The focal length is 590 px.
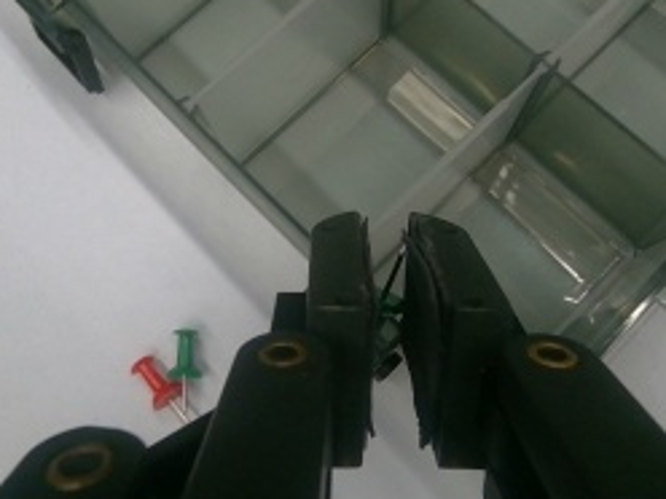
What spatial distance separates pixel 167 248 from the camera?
165mm

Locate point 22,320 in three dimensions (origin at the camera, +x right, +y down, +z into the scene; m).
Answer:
(-0.087, 0.020, 0.163)

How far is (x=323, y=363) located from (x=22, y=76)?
0.161 meters

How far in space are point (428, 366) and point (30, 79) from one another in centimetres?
15.9

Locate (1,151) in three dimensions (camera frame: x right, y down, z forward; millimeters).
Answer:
(-99, -29, 175)

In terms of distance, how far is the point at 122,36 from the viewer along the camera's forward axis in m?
0.166

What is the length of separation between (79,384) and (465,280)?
122 millimetres

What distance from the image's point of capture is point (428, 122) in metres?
0.168

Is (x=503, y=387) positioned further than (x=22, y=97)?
No

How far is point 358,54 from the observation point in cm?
17.1

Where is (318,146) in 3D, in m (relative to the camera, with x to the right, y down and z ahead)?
(-0.004, -0.030, 0.168)

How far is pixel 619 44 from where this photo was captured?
168 millimetres

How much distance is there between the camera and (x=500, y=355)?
7.1 cm

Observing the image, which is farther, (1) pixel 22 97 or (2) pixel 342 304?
(1) pixel 22 97

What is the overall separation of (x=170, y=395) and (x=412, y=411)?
0.206 feet

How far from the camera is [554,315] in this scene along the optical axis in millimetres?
154

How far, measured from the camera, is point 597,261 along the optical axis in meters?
0.156

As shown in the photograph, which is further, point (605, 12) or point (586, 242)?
point (586, 242)

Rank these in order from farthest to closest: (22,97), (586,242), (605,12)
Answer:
(22,97), (586,242), (605,12)

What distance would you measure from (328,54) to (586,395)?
120 mm

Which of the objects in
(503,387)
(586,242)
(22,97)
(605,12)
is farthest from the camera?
(22,97)

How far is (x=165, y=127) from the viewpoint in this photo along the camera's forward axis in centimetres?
17.3
